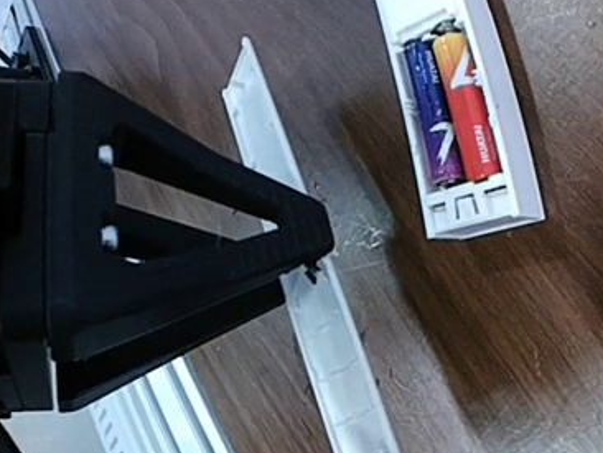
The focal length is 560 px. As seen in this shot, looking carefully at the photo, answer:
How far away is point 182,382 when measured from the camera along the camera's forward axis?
0.28m

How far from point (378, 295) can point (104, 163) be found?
0.11m

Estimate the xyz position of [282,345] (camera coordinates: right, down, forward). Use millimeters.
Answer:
(-8, 49, 227)

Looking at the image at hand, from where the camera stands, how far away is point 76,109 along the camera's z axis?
4.53 inches

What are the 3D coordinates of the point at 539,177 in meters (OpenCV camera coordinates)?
(0.069, -0.015, 0.152)

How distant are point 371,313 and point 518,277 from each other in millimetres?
57

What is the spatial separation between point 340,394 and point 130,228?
0.08 m

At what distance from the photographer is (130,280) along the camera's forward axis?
0.343ft

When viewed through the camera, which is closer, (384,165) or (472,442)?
(472,442)

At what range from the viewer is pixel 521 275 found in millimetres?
156

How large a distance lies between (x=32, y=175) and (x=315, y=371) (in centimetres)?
9.4

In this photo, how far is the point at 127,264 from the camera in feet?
0.35

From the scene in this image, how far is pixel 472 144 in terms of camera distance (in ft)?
0.47

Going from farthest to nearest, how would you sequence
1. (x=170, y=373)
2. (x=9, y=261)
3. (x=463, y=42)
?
(x=170, y=373) → (x=463, y=42) → (x=9, y=261)

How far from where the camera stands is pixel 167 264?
0.11m

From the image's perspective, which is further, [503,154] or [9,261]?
[503,154]

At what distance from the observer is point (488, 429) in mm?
160

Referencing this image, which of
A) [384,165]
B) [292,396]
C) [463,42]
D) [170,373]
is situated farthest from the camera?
[170,373]

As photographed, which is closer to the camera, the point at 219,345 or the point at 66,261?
the point at 66,261

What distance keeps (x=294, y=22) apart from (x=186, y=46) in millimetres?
82

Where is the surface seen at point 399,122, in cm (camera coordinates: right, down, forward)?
(3.4, -3.6, 18.9)

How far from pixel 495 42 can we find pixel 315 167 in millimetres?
88

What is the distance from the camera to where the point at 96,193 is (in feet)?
0.36
